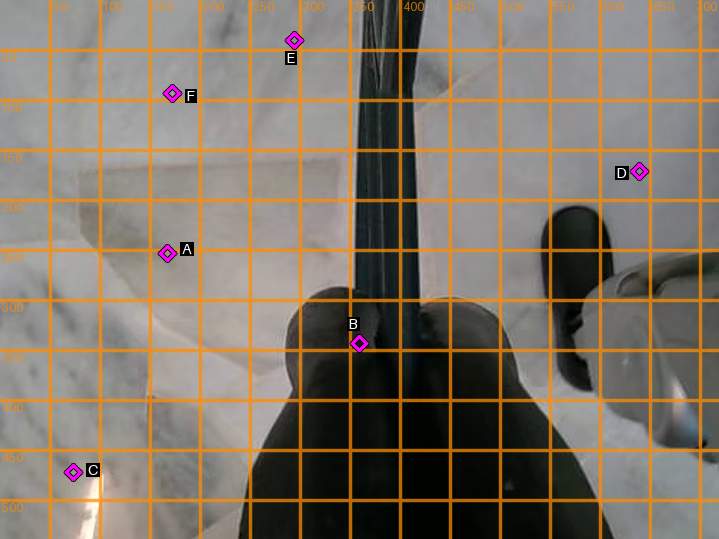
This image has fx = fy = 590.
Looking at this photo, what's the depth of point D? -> 0.598 metres
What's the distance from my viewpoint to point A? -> 0.691 metres
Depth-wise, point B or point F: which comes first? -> point B
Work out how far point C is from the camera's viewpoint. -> 0.724 metres
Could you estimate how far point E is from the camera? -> 0.655 metres
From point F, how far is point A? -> 0.187 metres
